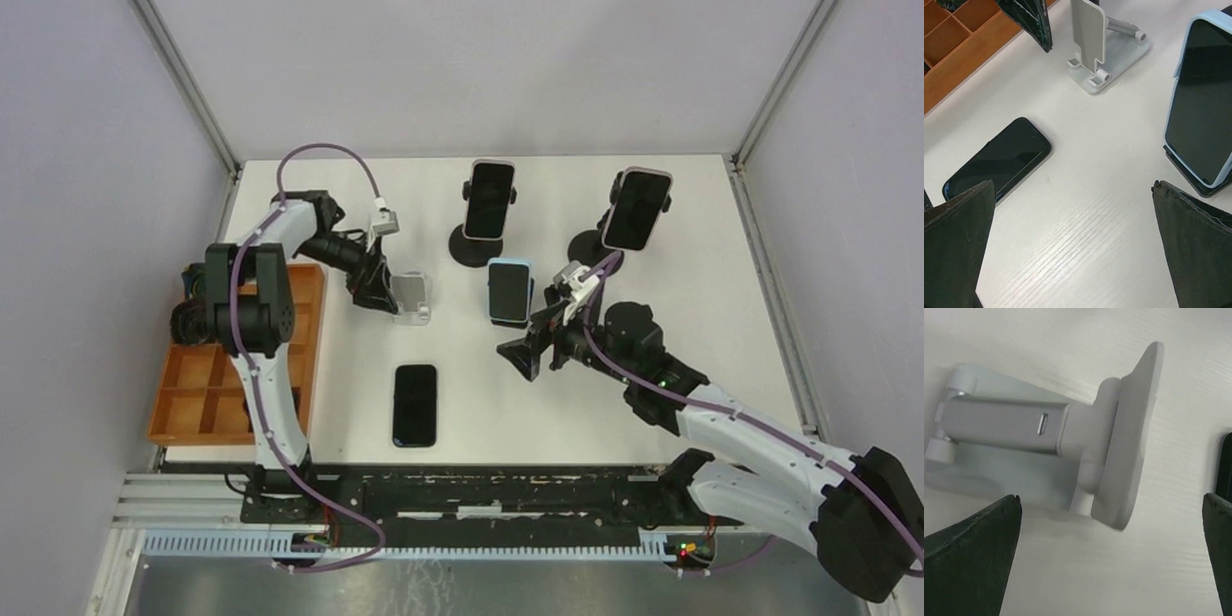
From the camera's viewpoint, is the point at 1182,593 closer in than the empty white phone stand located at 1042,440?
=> No.
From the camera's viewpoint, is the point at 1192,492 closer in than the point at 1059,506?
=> No.
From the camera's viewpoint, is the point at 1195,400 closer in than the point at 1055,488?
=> No.
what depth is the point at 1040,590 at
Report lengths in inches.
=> 7.3 inches.
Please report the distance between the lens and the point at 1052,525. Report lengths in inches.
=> 7.5 inches.
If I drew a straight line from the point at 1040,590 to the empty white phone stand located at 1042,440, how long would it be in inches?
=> 4.1 inches.
